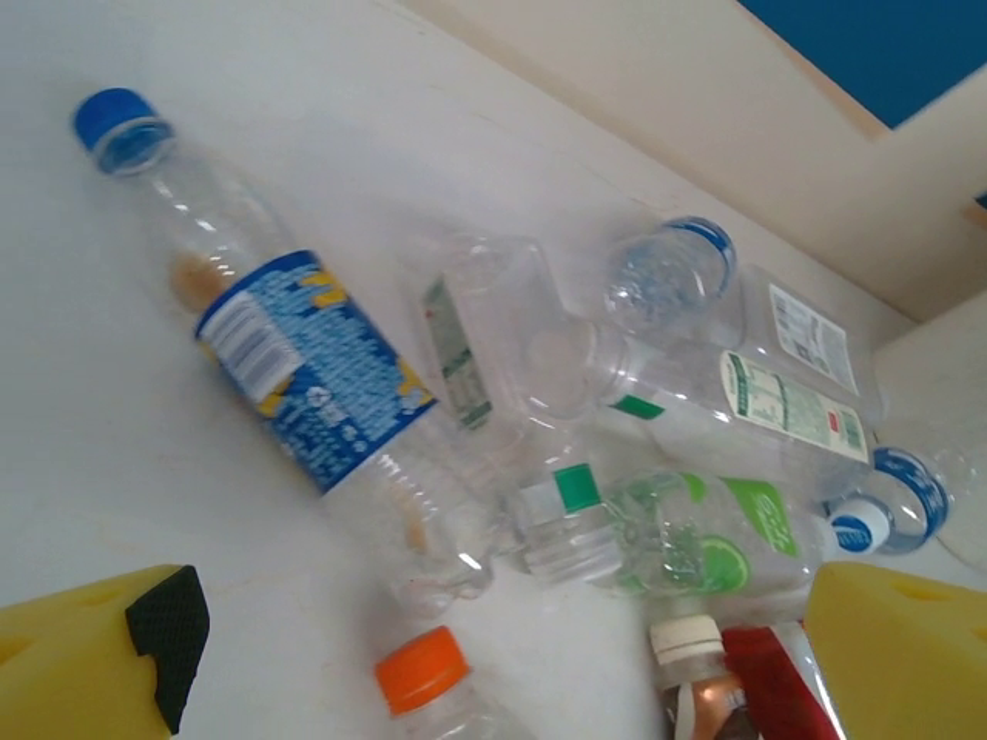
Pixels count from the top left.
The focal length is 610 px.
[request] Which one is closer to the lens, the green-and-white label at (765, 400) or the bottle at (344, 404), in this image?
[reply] The bottle
